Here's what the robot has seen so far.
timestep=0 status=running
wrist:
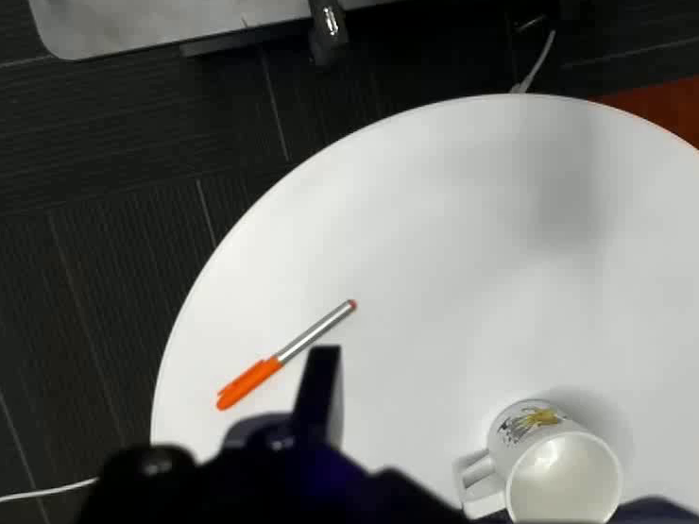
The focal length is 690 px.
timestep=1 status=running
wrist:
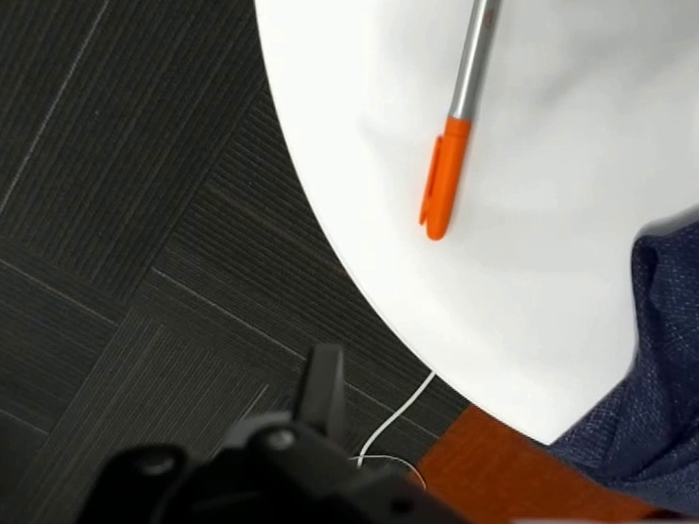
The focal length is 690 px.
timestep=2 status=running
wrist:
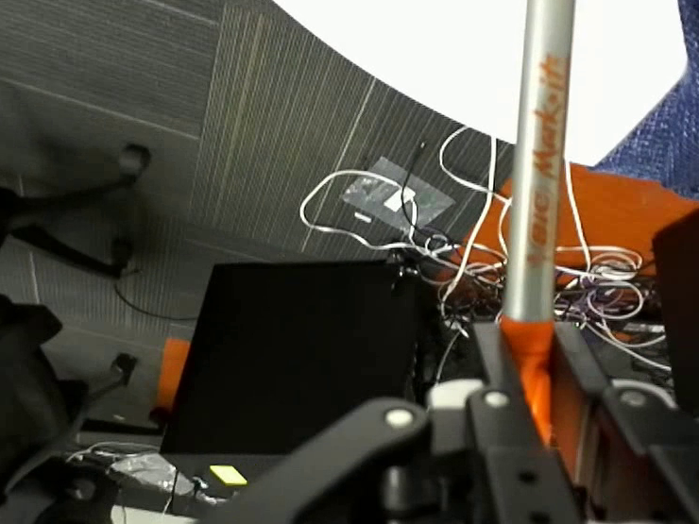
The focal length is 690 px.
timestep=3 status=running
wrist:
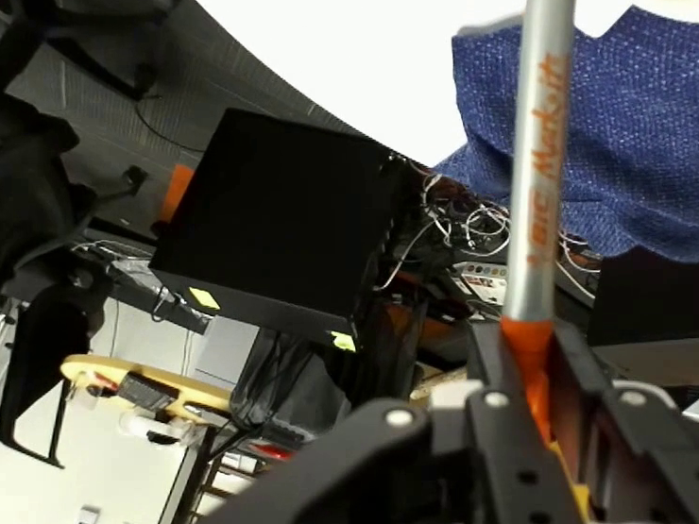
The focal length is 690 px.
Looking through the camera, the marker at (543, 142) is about one hundred fifty-one millimetres away.
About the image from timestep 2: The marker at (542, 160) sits one hundred forty-nine millimetres from the camera.
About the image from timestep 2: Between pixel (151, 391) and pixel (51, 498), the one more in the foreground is pixel (51, 498).
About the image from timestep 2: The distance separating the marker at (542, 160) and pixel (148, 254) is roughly one thousand eight hundred eighteen millimetres.
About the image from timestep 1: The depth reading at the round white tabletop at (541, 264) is three hundred seventy-eight millimetres.
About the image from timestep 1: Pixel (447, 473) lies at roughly one thousand two hundred ninety-four millimetres from the camera.
